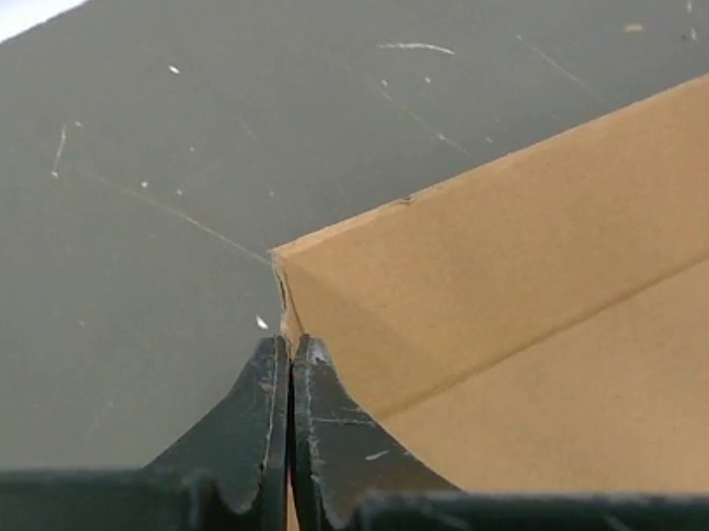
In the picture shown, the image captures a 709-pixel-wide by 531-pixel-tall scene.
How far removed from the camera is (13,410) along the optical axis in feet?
0.833

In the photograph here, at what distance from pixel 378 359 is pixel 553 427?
0.057 metres

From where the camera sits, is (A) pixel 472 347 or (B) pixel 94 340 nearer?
(A) pixel 472 347

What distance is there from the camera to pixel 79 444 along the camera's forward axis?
0.242 m

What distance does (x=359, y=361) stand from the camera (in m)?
0.194

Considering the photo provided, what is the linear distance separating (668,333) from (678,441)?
3.5cm

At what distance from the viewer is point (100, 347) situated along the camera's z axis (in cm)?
26.7

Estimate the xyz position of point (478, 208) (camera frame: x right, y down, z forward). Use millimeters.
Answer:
(34, -16, 193)

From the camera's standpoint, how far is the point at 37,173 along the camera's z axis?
340mm

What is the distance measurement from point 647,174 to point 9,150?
31.1 cm

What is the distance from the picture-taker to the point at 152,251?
0.296 meters

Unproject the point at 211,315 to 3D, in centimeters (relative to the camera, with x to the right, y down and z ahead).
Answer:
(-5.8, 2.0, 27.1)

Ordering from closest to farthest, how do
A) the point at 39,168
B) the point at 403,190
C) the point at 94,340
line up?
the point at 94,340
the point at 403,190
the point at 39,168

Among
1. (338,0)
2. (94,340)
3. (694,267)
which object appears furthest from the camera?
(338,0)

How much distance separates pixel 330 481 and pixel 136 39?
0.389 metres

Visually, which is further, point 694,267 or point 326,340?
point 694,267

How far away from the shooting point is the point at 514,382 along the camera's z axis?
8.46 inches

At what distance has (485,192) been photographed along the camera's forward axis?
0.193 metres

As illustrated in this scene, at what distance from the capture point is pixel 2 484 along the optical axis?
3.3 centimetres

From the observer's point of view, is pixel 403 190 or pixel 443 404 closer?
pixel 443 404

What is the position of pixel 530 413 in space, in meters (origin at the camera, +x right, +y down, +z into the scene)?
(0.052, 0.045, 0.210)

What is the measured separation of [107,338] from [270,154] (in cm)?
11.7

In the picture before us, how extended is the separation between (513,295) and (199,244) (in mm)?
145
